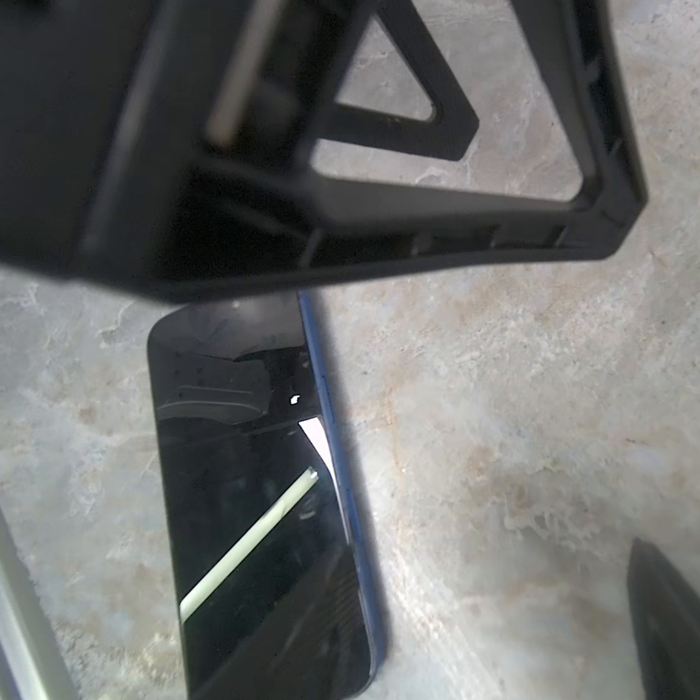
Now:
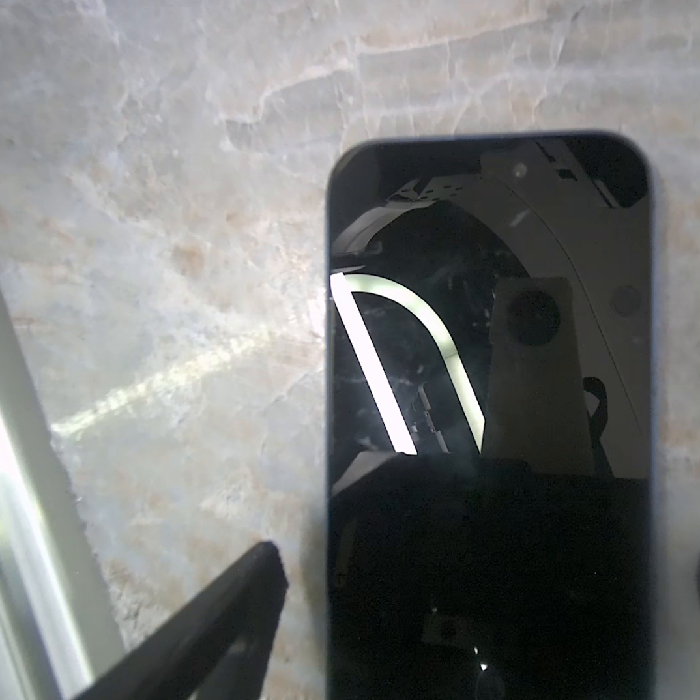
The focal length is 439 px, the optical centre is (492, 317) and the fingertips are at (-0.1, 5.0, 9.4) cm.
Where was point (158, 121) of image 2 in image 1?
[66, 346]
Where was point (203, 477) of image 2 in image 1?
[106, 539]
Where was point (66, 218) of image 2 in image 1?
[20, 417]
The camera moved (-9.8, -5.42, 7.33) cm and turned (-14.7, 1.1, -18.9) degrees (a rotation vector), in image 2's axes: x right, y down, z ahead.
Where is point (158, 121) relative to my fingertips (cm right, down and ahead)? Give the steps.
Same point in image 1: (66, 346)
Lens distortion: small
Corrected for the turn = (66, 346) rotated by (14.7, -1.1, 18.9) degrees = (57, 80)
Shift in x = 57 - 158 = -101 px
Pixels from centre = 57 - 492 = -435 px
Depth = (focal length × move right - pixels from centre × move ahead) / shift = (439 × (-9.8) - (-435) × 7.33) / (-101) = (-4302.2 - (-3188.55)) / (-101) = -1113.65 / (-101) = 11.0 cm
Right of the camera ≈ -8.3 cm
Down from the camera ≈ -4.6 cm
From the fingertips = (right, down, depth) - fingertips = (-8.3, -4.6, 11.0) - (-0.1, 5.0, 9.4) = (-8.2, -9.6, 1.6) cm
Between the fingers? no
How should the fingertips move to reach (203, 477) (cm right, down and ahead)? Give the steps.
Same point in image 1: (106, 539)
Lens distortion: small
Corrected for the turn = (106, 539) rotated by (14.7, -1.1, 18.9) degrees = (81, 288)
Shift in y = 288 - 477 = -189 px
Pixels from centre = 288 - 317 = -29 px
Depth = (focal length × move down - pixels from centre × move ahead) / shift = (439 × (-5.42) - (-29) × 7.33) / (-189) = (-2379.38 - (-212.57)) / (-189) = -2166.81 / (-189) = 11.5 cm
Right of the camera ≈ -7.6 cm
Down from the camera ≈ 3.9 cm
From the fingertips = (right, down, depth) - fingertips = (-7.6, 3.9, 11.5) - (-0.1, 5.0, 9.4) = (-7.5, -1.1, 2.1) cm
Between the fingers? no
